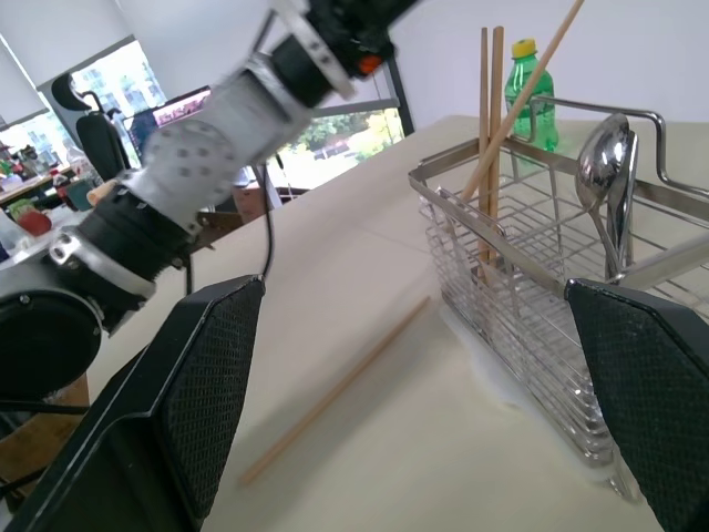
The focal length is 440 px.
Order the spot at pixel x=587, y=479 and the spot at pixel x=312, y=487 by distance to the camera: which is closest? The spot at pixel x=587, y=479 sits closer.
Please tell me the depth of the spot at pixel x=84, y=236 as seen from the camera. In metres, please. Roughly 0.256 metres from the viewpoint.
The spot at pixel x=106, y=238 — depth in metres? It's roughly 0.256 metres from the lens.
